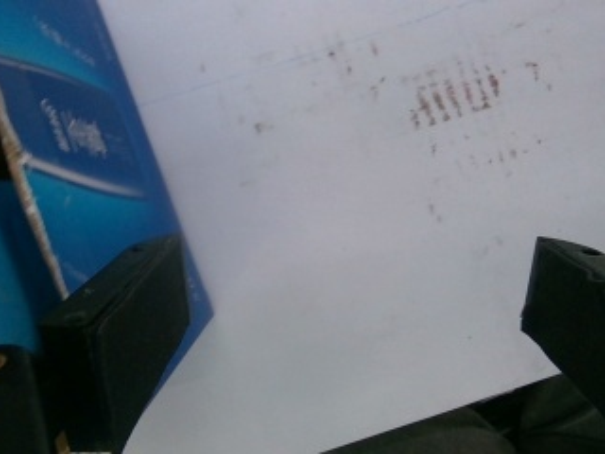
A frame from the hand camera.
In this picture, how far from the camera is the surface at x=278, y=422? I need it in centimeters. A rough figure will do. 32 cm
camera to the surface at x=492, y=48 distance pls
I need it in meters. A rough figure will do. 0.30 m
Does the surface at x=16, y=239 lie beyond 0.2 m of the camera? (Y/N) N
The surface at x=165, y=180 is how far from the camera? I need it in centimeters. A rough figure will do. 30 cm
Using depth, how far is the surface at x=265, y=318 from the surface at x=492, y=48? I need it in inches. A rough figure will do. 11 in
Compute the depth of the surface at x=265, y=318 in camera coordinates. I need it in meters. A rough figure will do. 0.32 m
